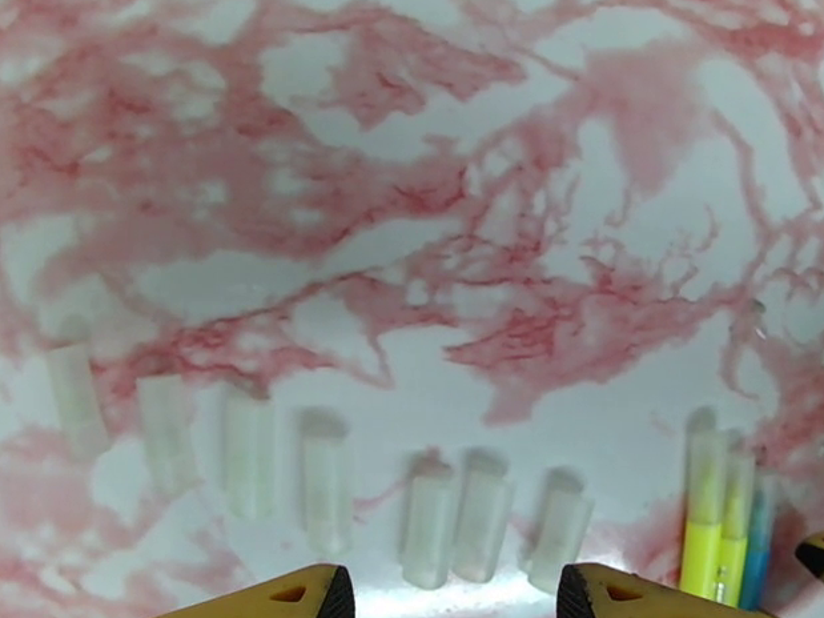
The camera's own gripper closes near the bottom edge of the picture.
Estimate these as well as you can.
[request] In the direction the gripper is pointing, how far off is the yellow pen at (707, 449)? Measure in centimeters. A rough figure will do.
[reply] 9 centimeters
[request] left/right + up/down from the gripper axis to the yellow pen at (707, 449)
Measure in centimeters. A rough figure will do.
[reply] Right 9 centimeters / down 5 centimeters
